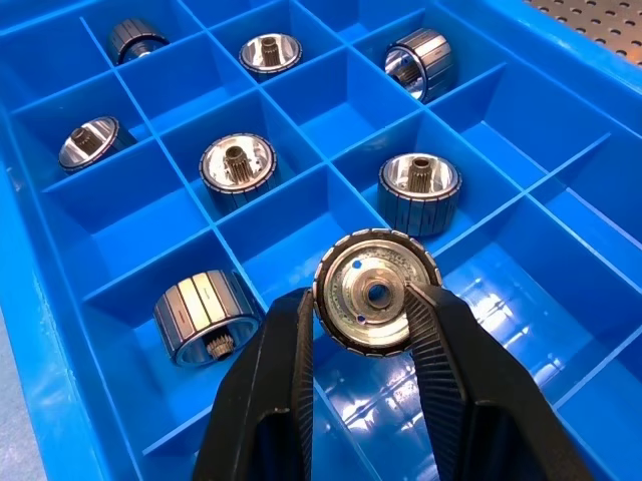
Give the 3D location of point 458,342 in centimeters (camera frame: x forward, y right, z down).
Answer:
(7.3, 2.5, 1.8)

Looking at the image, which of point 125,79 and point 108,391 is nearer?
point 108,391

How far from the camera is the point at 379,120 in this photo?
200mm

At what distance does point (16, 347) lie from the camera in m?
0.106

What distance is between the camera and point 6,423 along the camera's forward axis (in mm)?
148

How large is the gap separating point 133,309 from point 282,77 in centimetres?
12.0

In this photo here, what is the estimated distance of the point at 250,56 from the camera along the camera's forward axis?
207 mm

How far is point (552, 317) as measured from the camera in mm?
155

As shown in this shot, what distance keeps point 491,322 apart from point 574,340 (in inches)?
1.22

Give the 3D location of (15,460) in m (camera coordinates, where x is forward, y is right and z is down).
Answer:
(0.141, -0.110, 0.078)

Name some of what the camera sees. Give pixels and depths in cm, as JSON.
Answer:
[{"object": "rollers", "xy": [376, 306], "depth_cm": 11.4}, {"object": "blue tray", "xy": [60, 332], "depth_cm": 10.9}]

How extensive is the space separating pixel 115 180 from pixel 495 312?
0.168 metres

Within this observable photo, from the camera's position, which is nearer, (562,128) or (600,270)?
(600,270)

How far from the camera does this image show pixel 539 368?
146 mm

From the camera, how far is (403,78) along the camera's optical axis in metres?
0.199

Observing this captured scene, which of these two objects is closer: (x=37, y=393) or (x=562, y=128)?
(x=37, y=393)

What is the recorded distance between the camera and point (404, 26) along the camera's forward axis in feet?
0.664

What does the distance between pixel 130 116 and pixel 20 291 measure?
12.1 centimetres
